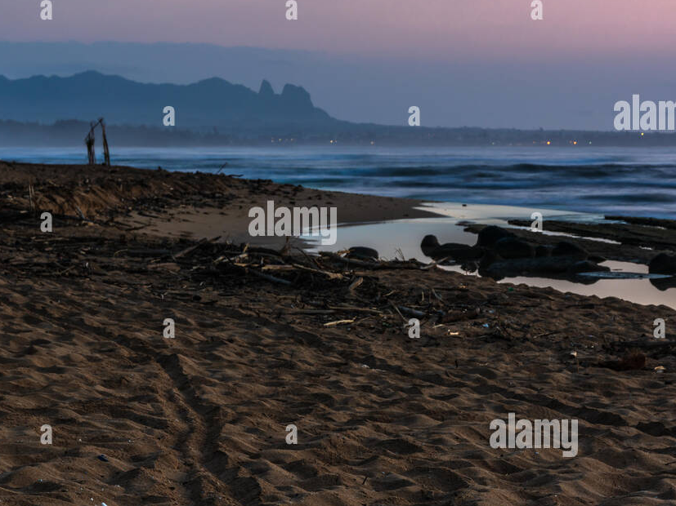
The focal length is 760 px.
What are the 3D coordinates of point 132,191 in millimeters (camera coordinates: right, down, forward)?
(-7052, -2121, 25788)

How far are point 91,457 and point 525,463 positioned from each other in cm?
289

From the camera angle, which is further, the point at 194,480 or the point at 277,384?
the point at 277,384

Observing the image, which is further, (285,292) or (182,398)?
(285,292)

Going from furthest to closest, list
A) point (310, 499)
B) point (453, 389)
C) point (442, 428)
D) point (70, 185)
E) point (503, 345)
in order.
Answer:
point (70, 185)
point (503, 345)
point (453, 389)
point (442, 428)
point (310, 499)

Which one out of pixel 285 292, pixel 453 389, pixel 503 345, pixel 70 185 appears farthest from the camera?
pixel 70 185

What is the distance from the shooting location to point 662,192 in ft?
154

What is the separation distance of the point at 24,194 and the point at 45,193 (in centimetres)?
60

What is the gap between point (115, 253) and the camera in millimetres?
13119

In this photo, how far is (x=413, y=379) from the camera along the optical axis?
729 centimetres

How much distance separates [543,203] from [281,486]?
3671cm

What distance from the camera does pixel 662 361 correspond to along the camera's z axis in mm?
8608

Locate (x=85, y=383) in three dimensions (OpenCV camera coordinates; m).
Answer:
(-2.12, 1.09, 6.25)

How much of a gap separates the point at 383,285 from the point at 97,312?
4484 millimetres

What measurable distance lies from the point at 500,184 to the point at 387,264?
1711 inches

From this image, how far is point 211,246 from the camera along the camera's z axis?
13530mm

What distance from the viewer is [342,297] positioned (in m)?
10.7

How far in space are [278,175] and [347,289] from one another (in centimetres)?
5242

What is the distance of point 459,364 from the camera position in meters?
7.91

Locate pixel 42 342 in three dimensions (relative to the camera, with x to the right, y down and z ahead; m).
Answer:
(-2.88, 0.87, 7.26)

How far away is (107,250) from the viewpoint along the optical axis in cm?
1331

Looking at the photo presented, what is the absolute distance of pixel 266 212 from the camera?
2621 centimetres

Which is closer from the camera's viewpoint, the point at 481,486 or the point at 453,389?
the point at 481,486
